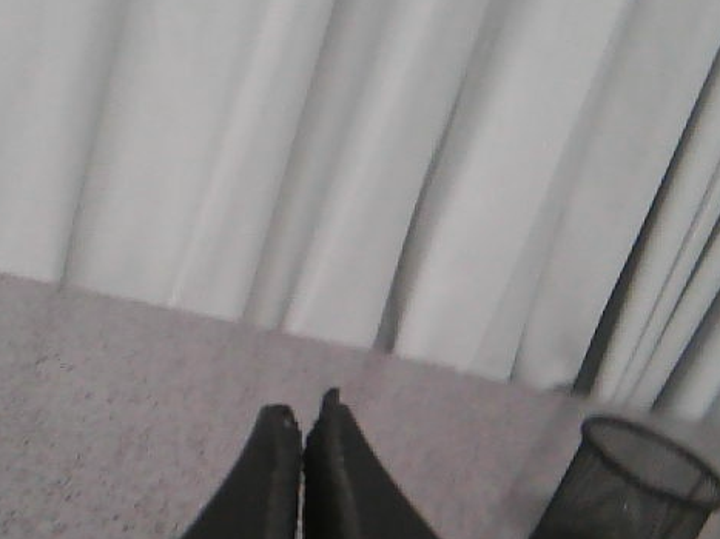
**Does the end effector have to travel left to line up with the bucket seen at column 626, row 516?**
no

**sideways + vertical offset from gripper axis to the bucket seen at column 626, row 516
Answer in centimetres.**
19 centimetres right, 24 centimetres down

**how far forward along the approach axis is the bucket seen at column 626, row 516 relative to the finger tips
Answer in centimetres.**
27 centimetres

